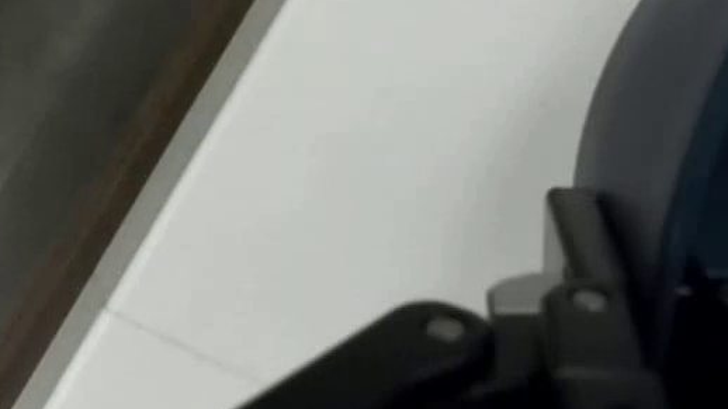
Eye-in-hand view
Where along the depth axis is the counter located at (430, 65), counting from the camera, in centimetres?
28.4 centimetres.
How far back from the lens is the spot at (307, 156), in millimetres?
278 millimetres.
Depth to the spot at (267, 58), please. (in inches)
10.8 inches.
